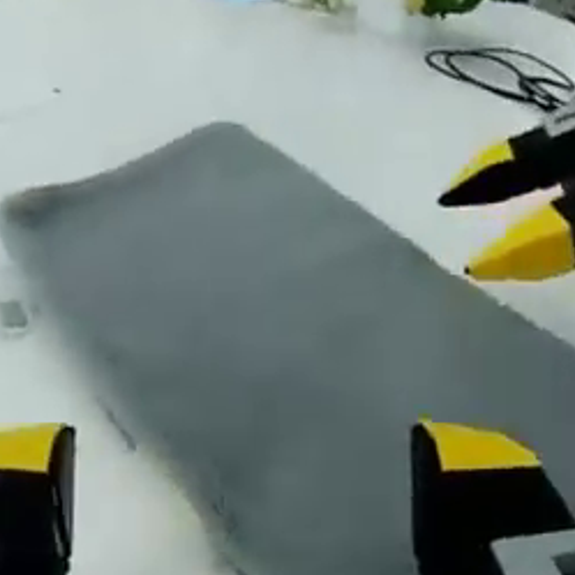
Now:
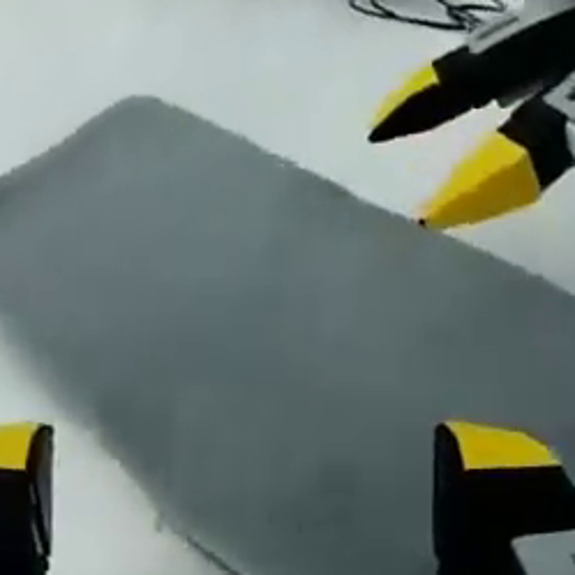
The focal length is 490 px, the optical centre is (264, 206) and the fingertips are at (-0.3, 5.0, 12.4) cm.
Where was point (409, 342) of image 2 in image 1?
[455, 397]
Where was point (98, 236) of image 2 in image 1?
[174, 258]
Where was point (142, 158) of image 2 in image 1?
[222, 184]
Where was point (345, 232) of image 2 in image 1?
[404, 282]
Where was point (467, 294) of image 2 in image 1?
[507, 356]
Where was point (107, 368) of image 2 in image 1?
[171, 389]
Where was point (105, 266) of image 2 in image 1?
[179, 289]
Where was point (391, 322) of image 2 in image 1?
[440, 376]
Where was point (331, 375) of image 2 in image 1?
[383, 421]
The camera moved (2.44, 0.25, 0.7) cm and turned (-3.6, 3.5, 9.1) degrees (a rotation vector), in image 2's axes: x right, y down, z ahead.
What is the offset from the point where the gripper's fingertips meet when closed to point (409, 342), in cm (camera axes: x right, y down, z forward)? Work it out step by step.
In image 1: (455, 397)
Lens distortion: too large to triangulate
Depth by eye ~ 19.7 cm
Right of the camera ~ 6.2 cm
Down from the camera ~ 5.8 cm
From the fingertips = (right, down, depth) - fingertips = (6.2, 5.8, 19.7) - (-0.3, 5.0, 12.4) = (6.5, 0.8, 7.3) cm
Between the fingers? no
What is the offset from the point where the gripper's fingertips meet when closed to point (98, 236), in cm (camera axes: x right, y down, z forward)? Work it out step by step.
In image 1: (174, 258)
Lens distortion: too large to triangulate
Depth by eye ~ 23.7 cm
Right of the camera ~ -8.4 cm
Down from the camera ~ 1.5 cm
From the fingertips = (right, down, depth) - fingertips = (-8.4, 1.5, 23.7) - (-0.3, 5.0, 12.4) = (-8.1, -3.5, 11.3) cm
Between the fingers? no
